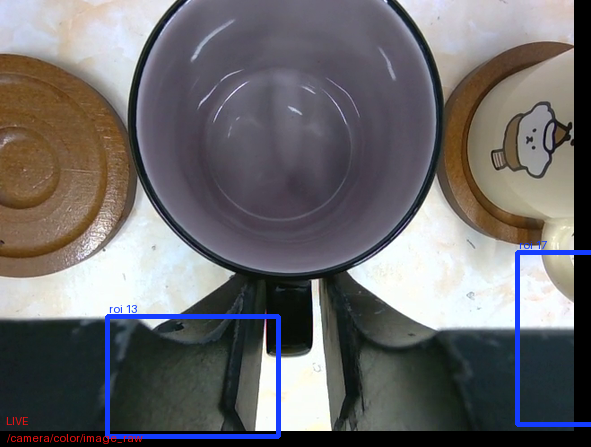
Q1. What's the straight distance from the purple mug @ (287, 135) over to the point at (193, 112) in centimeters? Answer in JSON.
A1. {"answer_cm": 4.4}

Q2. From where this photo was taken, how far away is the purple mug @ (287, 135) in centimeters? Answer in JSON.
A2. {"answer_cm": 15.4}

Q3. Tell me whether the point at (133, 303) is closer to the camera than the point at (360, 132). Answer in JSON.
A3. {"answer": false}

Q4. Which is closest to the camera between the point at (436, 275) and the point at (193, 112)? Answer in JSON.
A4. {"answer": "point at (193, 112)"}

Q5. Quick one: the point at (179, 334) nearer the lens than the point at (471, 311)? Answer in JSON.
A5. {"answer": true}

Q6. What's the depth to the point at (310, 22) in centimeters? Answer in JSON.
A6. {"answer_cm": 11.4}

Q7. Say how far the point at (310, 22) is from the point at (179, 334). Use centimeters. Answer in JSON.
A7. {"answer_cm": 10.1}

